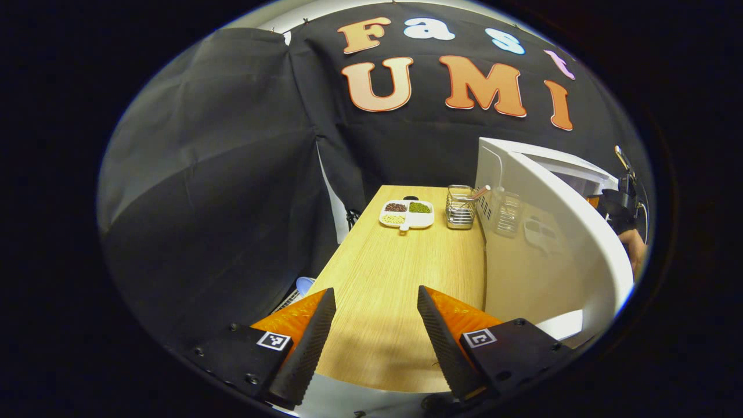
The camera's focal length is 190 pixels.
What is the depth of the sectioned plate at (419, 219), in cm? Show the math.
Real span ~ 17.2 cm
Edge pixels: (380, 213), (434, 215)
Apparent span = sqrt((434 - 380)**2 + (215 - 213)**2) = 54 px
Distance = focal length * real span / apparent span = 190 * 17.2 / 54 = 60.5 cm
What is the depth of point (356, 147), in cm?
97.9
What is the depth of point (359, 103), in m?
0.77
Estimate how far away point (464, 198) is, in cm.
47.8
